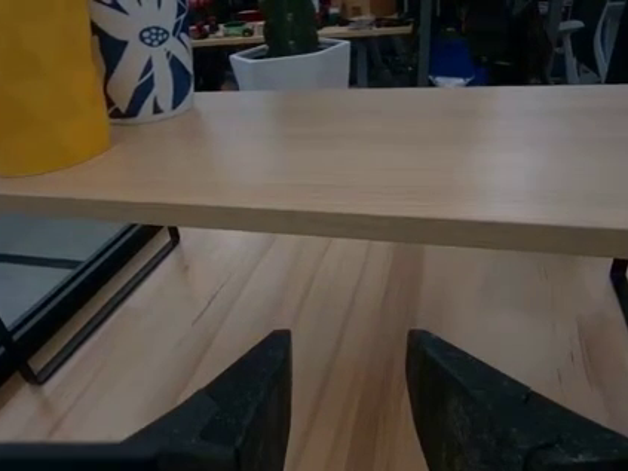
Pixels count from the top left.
**Would pushing the white mug located at [140, 27] toward the gripper mean moving it rightward in the camera's view?
a. yes
b. no**
a

**Is the white mug located at [140, 27] more or less of a hazard to an arm working on the left side of the view than to one on the right?
a. less
b. more**
b

